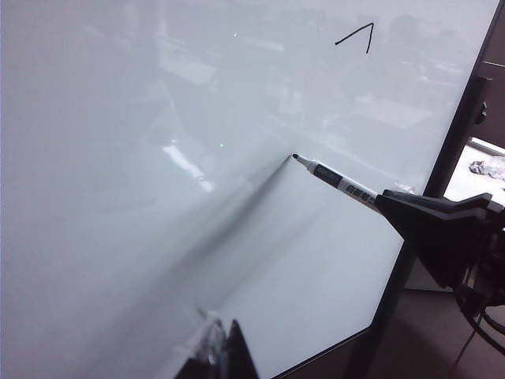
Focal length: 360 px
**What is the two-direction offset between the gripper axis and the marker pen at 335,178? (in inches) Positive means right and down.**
[+3.1, +2.9]

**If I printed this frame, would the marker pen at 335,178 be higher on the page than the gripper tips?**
yes

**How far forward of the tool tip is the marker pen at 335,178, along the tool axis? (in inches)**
9.3

